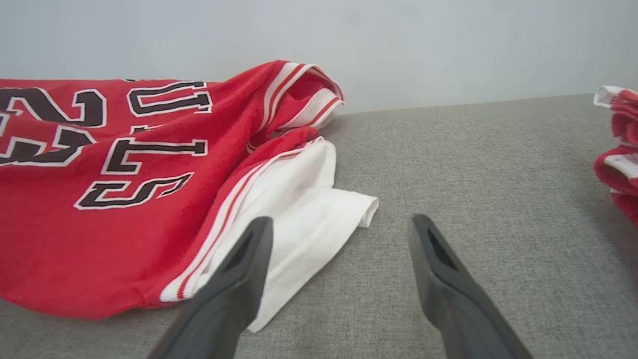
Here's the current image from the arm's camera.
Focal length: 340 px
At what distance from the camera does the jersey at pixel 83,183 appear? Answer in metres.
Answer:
About 0.236 m
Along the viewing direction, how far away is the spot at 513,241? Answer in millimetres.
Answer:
About 169 mm
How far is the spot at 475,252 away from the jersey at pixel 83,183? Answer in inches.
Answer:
About 9.7 in
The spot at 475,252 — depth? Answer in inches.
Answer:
About 6.6 in
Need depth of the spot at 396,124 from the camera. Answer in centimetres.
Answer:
About 31.6 cm
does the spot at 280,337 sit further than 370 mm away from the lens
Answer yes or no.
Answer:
No
